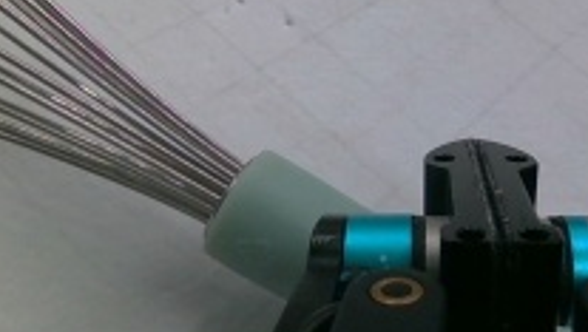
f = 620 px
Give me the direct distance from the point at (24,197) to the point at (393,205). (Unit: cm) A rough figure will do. Approximately 8 centimeters.
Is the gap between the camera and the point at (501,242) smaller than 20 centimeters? Yep.
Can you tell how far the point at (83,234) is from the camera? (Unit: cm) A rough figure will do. Approximately 13 centimeters.
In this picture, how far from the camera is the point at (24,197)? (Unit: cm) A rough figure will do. Approximately 13 centimeters.
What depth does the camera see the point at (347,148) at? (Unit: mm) Approximately 149 millimeters.
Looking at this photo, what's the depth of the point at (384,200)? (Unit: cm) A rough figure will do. Approximately 14 centimeters.
